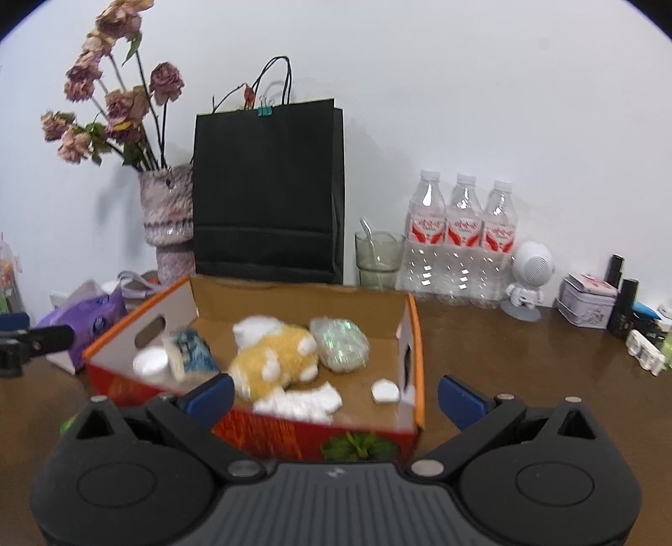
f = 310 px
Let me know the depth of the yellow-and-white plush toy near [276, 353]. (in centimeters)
29.8 cm, roughly.
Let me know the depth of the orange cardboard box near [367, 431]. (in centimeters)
19.8 cm, roughly.
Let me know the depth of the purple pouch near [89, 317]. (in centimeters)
33.4 cm, roughly.
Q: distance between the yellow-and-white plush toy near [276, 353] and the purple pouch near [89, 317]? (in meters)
0.289 m or so.
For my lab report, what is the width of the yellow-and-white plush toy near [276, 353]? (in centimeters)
Just about 9.1 cm.
